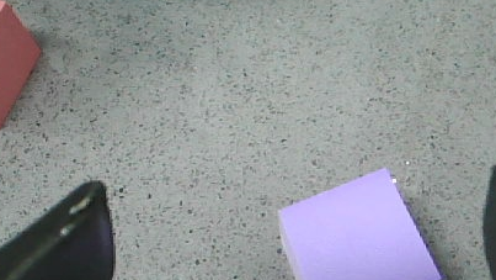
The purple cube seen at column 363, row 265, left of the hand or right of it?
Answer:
Right
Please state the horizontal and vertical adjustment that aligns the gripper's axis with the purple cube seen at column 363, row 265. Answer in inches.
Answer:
1.2 in right and 4.9 in down
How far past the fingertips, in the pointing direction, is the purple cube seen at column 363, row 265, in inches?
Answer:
5.5 in
